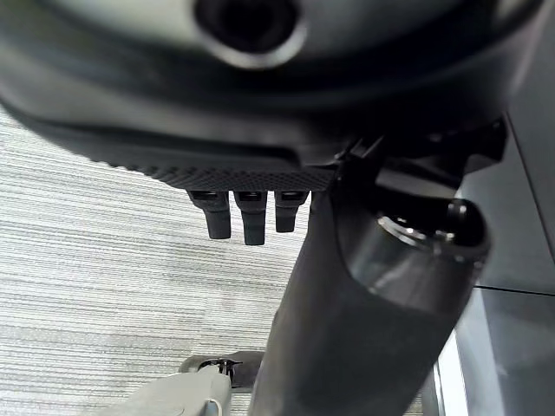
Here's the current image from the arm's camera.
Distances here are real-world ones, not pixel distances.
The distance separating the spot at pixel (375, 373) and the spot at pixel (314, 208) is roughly 4 cm.
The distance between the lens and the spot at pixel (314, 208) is 7 cm.
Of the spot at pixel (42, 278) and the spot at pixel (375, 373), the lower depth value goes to the spot at pixel (375, 373).
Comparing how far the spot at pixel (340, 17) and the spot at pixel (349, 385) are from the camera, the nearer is the spot at pixel (340, 17).
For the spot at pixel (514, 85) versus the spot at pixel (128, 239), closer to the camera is the spot at pixel (514, 85).
